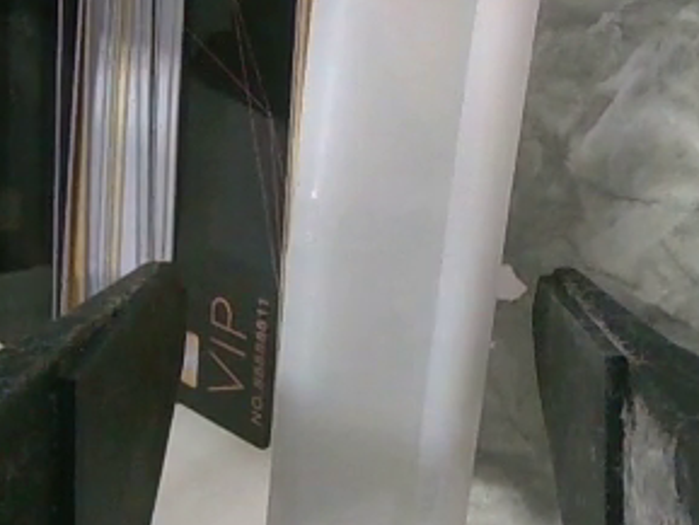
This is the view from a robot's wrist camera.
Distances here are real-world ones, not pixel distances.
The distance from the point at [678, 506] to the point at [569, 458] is 2 in.
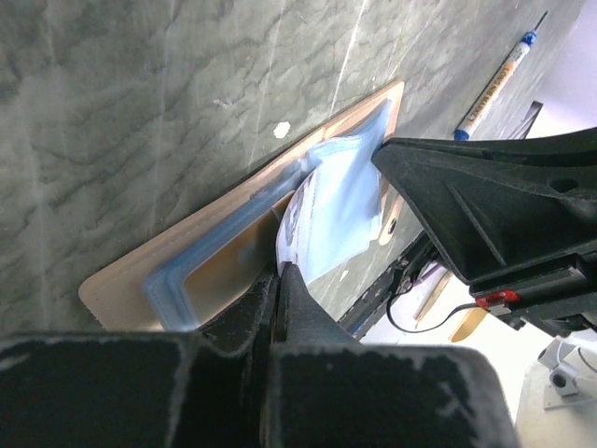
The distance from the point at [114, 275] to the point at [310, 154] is 3 in.
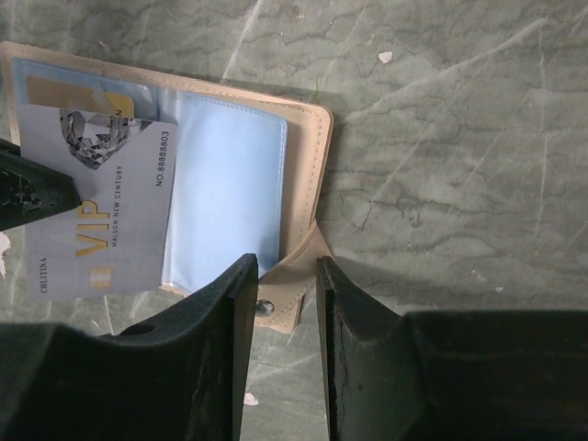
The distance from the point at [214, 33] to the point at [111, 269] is 4 in.
